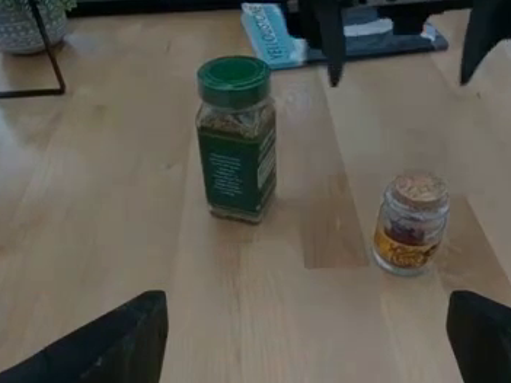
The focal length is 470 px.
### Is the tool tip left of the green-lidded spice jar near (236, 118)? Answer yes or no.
No.

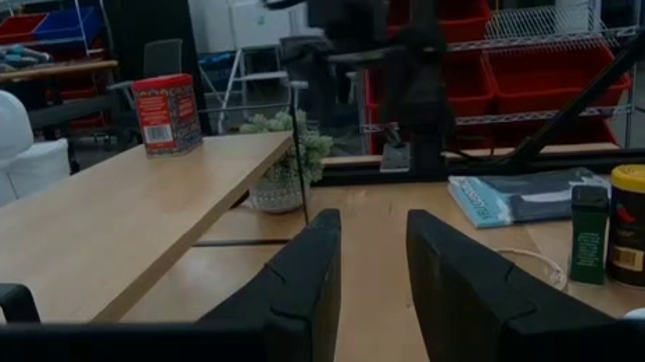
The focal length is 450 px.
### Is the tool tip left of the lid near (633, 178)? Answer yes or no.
Yes.

